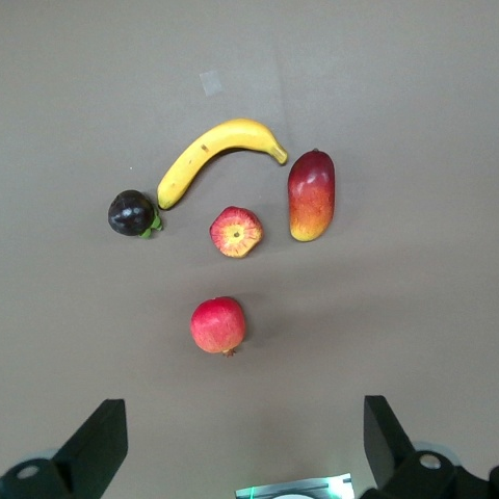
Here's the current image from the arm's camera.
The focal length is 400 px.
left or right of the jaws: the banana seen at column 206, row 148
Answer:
Left
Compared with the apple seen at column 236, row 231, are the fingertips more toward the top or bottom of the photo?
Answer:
Bottom
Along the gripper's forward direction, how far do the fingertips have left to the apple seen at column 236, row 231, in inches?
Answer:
14.6 inches
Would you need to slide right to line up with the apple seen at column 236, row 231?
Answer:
No
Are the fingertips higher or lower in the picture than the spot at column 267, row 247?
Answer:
Lower
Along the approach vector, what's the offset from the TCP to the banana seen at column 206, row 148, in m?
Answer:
0.382 meters
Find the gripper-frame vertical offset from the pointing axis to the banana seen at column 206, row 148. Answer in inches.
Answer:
Up 6.6 inches
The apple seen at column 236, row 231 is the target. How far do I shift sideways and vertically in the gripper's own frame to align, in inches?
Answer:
Left 1.5 inches, up 2.4 inches
